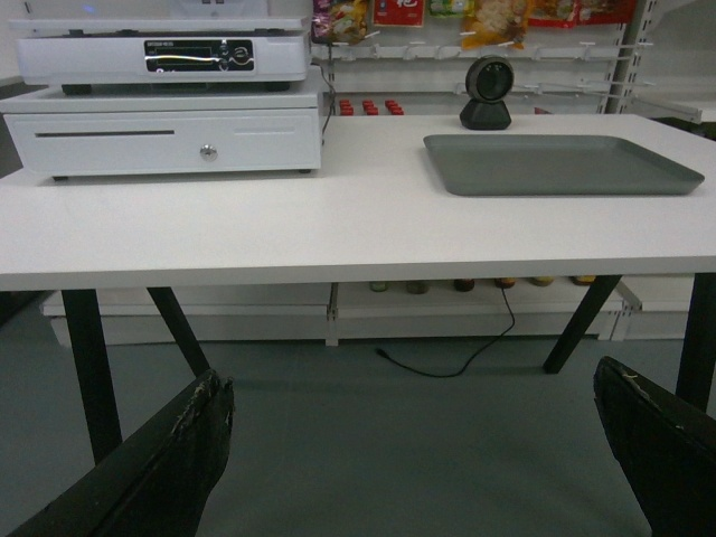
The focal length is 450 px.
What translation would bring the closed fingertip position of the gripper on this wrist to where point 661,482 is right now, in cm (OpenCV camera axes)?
(4.6, 1.5, -1.9)

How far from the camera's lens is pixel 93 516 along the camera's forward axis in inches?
2.46

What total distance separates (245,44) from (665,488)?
2.015 ft

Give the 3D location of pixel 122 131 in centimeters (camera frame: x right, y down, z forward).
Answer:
(-31.8, -19.1, 59.3)

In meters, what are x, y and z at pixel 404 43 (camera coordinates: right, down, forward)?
(0.123, -0.714, 1.373)

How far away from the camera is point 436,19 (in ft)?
4.42

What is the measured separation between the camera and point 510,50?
1.38 meters

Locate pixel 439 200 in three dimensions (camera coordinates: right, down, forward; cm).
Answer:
(9.5, -9.6, 57.3)

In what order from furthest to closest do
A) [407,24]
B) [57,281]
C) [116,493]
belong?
[407,24] > [57,281] > [116,493]

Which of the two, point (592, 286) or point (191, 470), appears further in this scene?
point (592, 286)

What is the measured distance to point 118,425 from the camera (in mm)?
751

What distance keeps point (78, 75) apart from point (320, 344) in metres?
1.06

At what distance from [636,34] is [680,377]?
1.13 meters

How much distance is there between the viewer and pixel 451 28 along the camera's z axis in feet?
4.46

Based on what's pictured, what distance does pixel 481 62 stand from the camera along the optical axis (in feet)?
2.82

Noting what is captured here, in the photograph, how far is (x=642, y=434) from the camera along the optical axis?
0.278 feet

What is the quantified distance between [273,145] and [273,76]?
0.09 m

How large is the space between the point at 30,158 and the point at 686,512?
2.471 feet

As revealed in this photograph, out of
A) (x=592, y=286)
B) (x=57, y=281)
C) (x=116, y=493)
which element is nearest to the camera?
(x=116, y=493)

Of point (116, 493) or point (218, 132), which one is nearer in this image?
point (116, 493)

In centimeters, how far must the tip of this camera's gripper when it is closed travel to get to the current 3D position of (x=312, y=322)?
132.8

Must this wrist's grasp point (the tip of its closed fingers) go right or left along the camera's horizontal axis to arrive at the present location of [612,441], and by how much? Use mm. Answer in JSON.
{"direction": "right", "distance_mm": 44}

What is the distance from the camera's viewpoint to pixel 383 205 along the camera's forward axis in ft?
1.83

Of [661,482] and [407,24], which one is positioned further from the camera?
[407,24]

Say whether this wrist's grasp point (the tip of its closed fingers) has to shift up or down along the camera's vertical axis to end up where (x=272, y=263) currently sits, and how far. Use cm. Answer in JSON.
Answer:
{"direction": "up", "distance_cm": 3.5}

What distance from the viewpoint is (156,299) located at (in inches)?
40.38

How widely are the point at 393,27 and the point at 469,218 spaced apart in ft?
3.50
